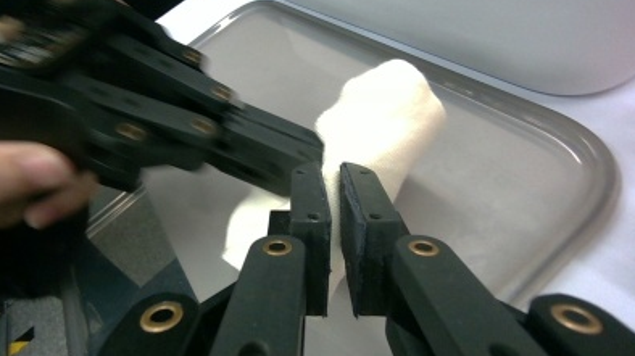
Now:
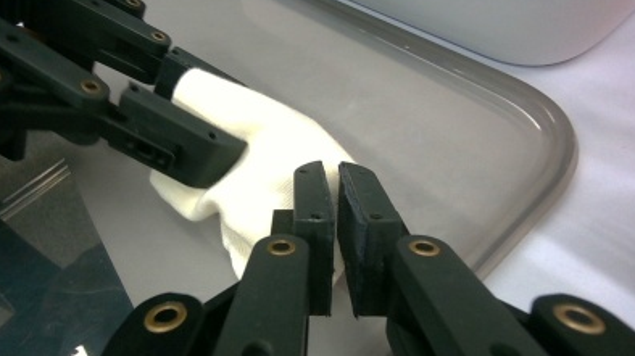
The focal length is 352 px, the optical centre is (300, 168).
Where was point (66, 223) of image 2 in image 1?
[139, 244]
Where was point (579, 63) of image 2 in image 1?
[621, 94]
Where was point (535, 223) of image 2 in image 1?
[577, 252]
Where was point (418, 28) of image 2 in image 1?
[455, 63]
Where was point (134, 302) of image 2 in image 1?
hidden
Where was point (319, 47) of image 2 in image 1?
hidden
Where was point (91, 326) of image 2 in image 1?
hidden
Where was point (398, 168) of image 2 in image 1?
[438, 197]
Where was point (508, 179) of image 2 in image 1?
[547, 209]
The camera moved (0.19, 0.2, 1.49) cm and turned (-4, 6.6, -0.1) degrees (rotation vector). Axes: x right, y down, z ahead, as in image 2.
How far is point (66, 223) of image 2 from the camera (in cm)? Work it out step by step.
Match in image 1: (139, 244)
Lens distortion: small
Corrected for the turn = (139, 244) rotated by (4, -6.6, 0.1) degrees = (89, 222)
Parallax in x = 89 - 66 = 23 px
Pixels from centre = 89 - 300 = -211 px
Depth = (focal length × move right - pixels from centre × move ahead) / parallax = (352 × 0.19 - (-211) × 1.49) / 23 = (66.88 - (-314.39)) / 23 = 381.27 / 23 = 16.6 cm
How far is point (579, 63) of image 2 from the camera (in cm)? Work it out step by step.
Match in image 1: (621, 94)
Lens distortion: small
Corrected for the turn = (621, 94) rotated by (4, -6.6, 0.1) degrees = (558, 76)
Parallax in x = 558 - 579 = -21 px
Pixels from centre = 558 - 300 = 258 px
Depth = (focal length × move right - pixels from centre × move ahead) / parallax = (352 × 0.19 - 258 × 1.49) / (-21) = (66.88 - 384.42) / (-21) = -317.54 / (-21) = 15.1 cm
